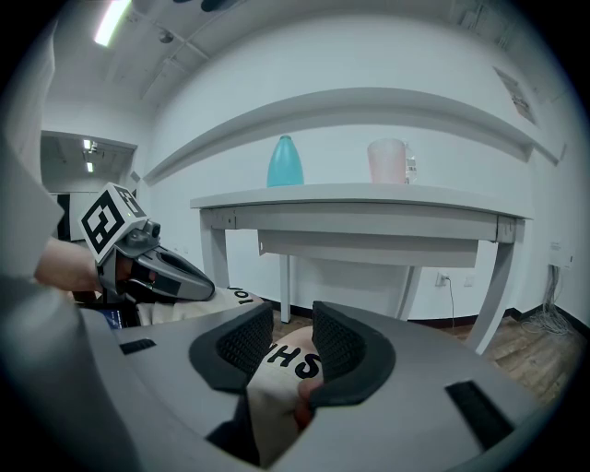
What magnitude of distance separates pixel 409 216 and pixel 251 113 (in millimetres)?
1156

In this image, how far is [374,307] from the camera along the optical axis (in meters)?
0.77

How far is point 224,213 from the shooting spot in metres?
0.31

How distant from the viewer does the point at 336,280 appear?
84.8 cm

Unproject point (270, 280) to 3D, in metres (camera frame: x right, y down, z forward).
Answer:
(-0.167, 0.364, 1.038)

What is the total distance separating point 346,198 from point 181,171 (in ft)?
6.65

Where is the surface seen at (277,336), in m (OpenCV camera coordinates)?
(-0.096, 0.654, 0.767)

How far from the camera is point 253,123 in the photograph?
91.2 cm

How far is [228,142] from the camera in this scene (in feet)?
3.48

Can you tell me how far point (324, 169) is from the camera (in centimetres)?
79.9

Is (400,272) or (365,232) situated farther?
(400,272)

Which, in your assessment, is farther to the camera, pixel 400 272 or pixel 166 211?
pixel 166 211

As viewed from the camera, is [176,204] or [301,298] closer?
[301,298]

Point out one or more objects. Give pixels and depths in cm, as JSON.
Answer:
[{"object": "cup", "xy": [387, 161], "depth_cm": 20.7}, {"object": "white table", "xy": [369, 196], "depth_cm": 17.5}, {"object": "teal vessel", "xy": [283, 161], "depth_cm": 26.4}]

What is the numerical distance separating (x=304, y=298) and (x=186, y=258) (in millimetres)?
1482

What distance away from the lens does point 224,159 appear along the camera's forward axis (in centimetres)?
108.7

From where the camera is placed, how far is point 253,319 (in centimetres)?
8.1

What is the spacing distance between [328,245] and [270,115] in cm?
107.9
